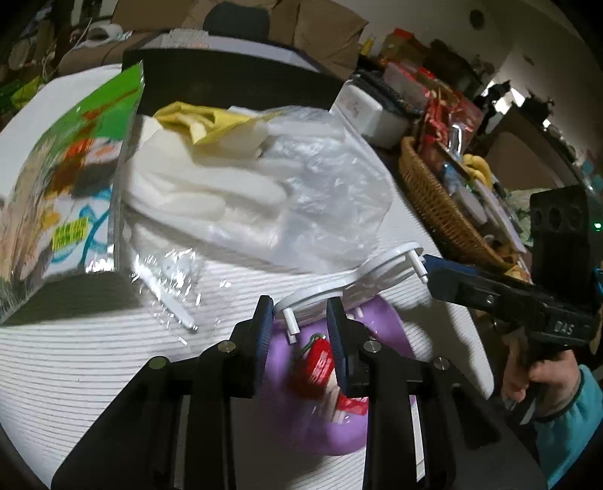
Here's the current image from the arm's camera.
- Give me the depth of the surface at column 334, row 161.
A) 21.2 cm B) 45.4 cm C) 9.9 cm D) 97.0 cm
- A)
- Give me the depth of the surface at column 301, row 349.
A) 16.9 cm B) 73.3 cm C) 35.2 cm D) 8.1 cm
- A)
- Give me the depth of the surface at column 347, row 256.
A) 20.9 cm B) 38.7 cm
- A)
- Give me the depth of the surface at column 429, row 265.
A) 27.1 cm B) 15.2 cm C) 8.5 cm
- B)
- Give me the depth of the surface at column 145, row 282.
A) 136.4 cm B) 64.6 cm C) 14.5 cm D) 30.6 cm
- C)
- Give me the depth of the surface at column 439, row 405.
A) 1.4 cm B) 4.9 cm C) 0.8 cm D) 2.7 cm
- B)
